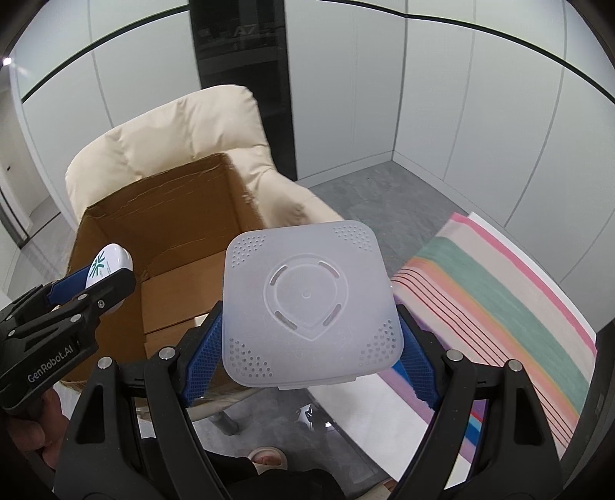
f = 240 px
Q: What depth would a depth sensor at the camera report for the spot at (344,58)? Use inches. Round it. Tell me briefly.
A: About 34 inches.
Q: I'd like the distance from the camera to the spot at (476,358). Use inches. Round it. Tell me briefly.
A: Close to 11 inches.
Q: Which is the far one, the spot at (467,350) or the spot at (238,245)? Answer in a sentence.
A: The spot at (467,350), it's more distant.
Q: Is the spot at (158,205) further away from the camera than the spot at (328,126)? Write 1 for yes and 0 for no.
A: 0
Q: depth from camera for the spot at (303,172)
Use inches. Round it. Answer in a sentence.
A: The depth is 49 inches.
